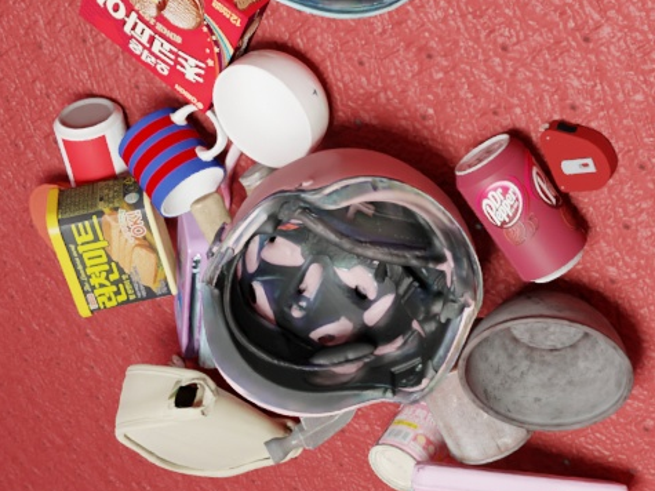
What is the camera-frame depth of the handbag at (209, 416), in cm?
141.0
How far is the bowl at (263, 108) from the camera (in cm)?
111.1
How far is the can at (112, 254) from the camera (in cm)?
127.2
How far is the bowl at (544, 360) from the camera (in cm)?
108.5
